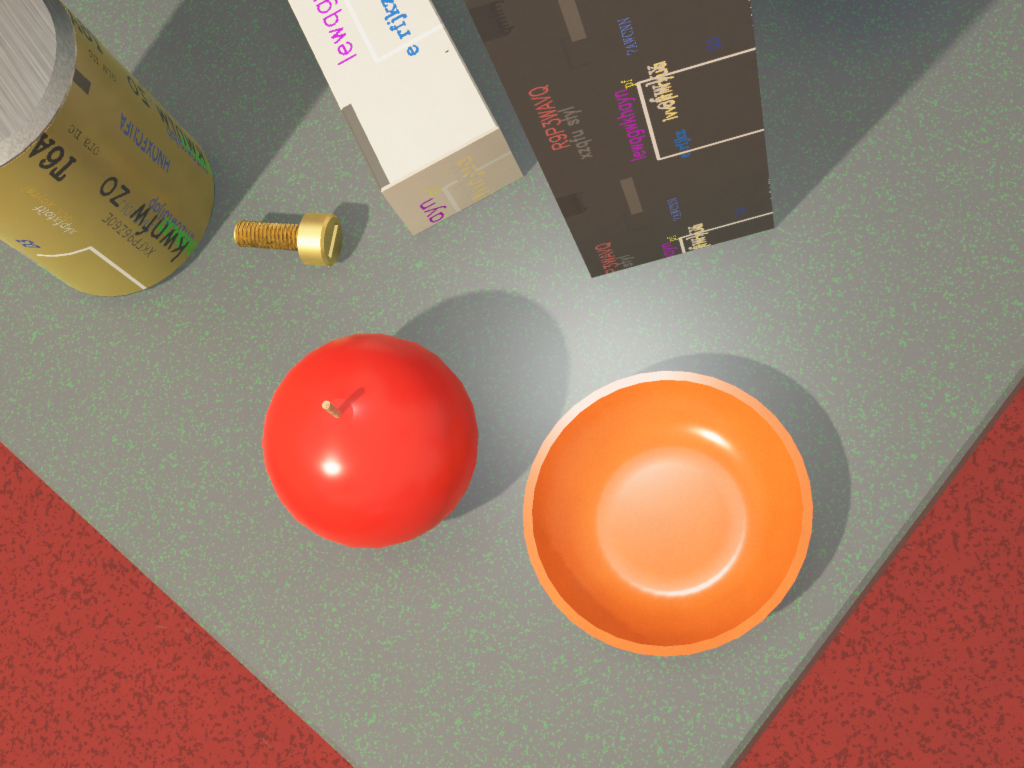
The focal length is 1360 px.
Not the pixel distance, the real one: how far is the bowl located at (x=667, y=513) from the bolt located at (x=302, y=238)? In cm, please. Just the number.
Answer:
16.3
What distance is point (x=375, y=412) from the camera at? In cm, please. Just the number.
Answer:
41.0
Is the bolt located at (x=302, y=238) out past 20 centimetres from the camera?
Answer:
yes
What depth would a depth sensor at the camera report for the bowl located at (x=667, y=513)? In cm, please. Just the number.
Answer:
44.1
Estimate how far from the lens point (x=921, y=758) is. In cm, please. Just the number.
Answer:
97.9
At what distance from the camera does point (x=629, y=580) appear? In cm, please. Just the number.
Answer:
43.7
